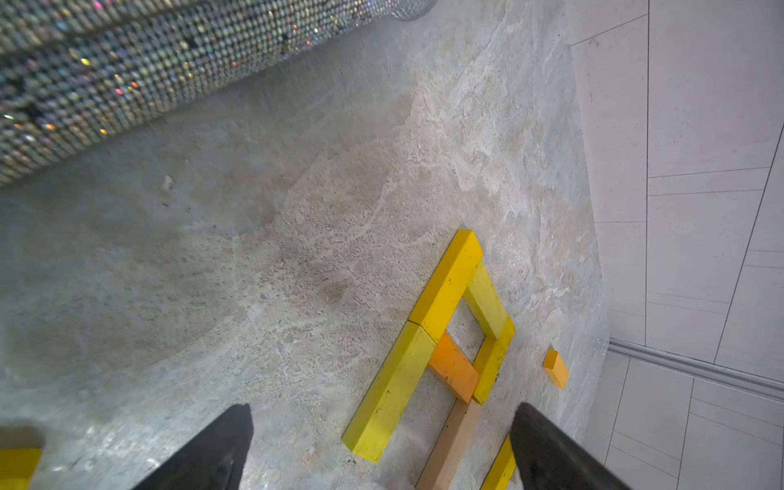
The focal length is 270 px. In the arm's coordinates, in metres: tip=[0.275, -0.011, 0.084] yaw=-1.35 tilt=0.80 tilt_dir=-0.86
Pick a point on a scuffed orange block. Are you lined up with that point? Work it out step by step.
Scuffed orange block: pixel (553, 364)
Spot straight below the gripper: (292, 344)
Offset right in the image ≈ 0.391 m
Offset up in the image ≈ -0.139 m
Image right, in the arm's axes = (cos(yaw), sin(yaw)) = (cos(-1.35), sin(-1.35)) = (0.219, -0.976)
Image up, in the arm's axes = (-sin(yaw), cos(yaw)) = (0.976, 0.219)
Move = offset right · image right + offset up · image up = 0.391 · (0.219, -0.976) + (-0.139) · (0.976, 0.219) = (-0.050, -0.412) m
Goal = tip + move = (0.275, -0.011) + (-0.050, -0.412) = (0.225, -0.423) m
Length of the move = √((-0.050)² + (-0.412)²) = 0.415 m
Lined up (within 0.02 m)? 0.415 ≥ 0.02, so no
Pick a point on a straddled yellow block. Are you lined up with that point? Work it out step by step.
Straddled yellow block: pixel (371, 427)
Spot straight below the gripper: (292, 344)
Offset right in the image ≈ 0.046 m
Offset up in the image ≈ -0.061 m
Image right, in the arm's axes = (cos(yaw), sin(yaw)) = (cos(-1.35), sin(-1.35)) = (0.219, -0.976)
Image up, in the arm's axes = (-sin(yaw), cos(yaw)) = (0.976, 0.219)
Move = offset right · image right + offset up · image up = 0.046 · (0.219, -0.976) + (-0.061) · (0.976, 0.219) = (-0.049, -0.058) m
Goal = tip + move = (0.275, -0.011) + (-0.049, -0.058) = (0.226, -0.069) m
Length of the move = √((-0.049)² + (-0.058)²) = 0.076 m
Lined up (within 0.02 m)? 0.076 ≥ 0.02, so no
